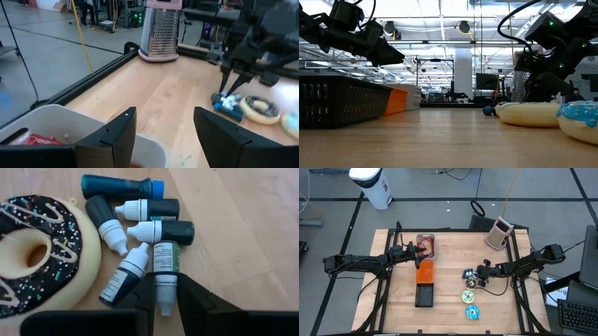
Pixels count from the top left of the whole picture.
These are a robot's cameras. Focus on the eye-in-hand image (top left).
I need to point straight at the white bin located at 70,116. How much left/right, how much up/down? [centimeters] Answer: left: 12.9 centimetres, down: 6.4 centimetres
What distance along the pointing axis separates the jaws from the white bin located at 70,116? [centimeters] Answer: 9.7 centimetres
